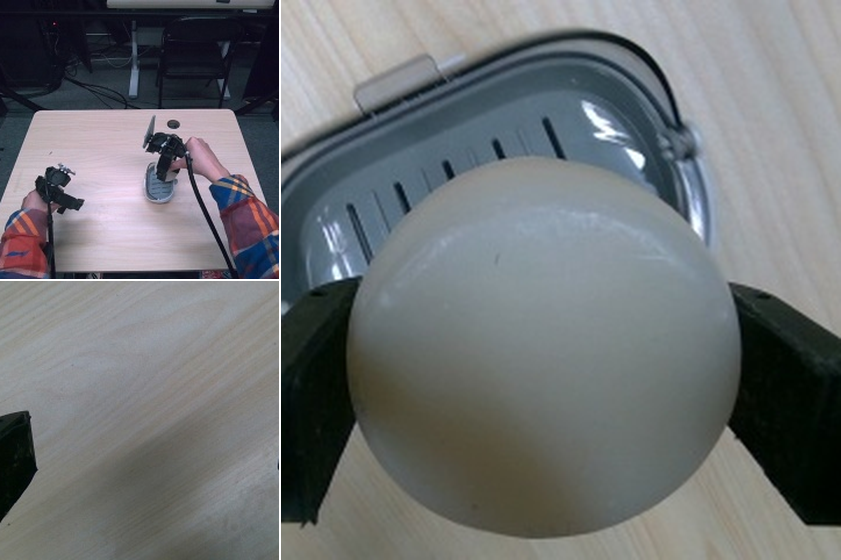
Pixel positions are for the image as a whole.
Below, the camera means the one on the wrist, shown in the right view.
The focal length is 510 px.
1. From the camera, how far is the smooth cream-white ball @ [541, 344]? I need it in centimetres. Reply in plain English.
The depth is 7.6 centimeters.
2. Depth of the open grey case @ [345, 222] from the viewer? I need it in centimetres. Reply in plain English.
Maybe 17.2 centimeters.
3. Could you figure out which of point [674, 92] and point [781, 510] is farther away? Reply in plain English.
The more distant is point [781, 510].
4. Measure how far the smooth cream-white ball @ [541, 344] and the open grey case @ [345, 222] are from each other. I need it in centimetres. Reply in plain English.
roughly 12.5 centimeters
